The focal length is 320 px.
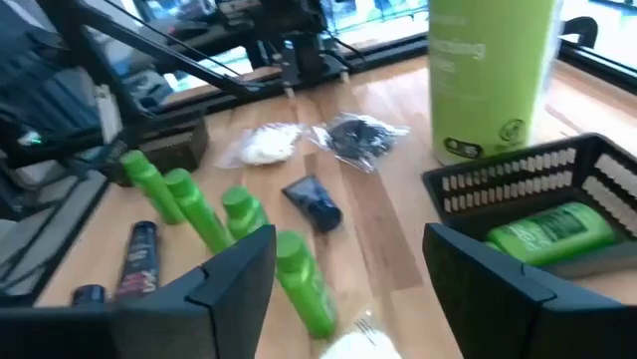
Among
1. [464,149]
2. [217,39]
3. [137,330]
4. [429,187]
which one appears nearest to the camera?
[137,330]

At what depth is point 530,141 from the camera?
0.312 meters

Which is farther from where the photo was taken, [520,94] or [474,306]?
[520,94]

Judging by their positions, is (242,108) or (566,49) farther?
(242,108)

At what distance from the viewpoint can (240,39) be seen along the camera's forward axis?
0.905 meters

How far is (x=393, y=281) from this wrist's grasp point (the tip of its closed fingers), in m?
0.183

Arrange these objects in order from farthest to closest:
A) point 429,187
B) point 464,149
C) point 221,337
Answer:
1. point 464,149
2. point 429,187
3. point 221,337

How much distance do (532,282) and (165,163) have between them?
1.585 feet

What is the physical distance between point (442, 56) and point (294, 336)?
0.269 m

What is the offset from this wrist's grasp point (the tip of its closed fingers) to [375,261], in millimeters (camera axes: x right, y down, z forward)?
(35, 55, 182)

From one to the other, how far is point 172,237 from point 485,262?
37.7 cm

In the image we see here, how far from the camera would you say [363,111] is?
500mm

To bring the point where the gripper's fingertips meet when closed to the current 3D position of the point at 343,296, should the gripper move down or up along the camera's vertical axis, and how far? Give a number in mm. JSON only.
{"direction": "down", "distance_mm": 80}

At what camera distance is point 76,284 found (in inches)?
13.98

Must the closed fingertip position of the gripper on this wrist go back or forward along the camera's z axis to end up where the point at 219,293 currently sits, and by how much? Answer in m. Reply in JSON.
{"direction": "back", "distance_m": 0.048}

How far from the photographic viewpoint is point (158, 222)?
40.6 cm

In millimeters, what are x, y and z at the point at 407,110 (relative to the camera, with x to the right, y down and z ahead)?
(121, -102, 473)

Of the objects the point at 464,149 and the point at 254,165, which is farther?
the point at 254,165

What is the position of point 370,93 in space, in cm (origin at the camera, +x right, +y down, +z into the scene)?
(7.6, -14.5, 54.0)

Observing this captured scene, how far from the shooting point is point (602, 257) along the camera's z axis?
20.7 cm

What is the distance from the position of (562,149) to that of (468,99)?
0.090 meters

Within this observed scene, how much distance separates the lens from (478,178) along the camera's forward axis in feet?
0.931

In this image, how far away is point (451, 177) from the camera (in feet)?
0.923

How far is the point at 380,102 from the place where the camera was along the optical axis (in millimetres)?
509

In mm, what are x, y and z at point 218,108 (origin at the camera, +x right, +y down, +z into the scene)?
(-206, -138, 620)

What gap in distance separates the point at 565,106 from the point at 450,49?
0.228m

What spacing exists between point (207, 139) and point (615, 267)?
517 mm
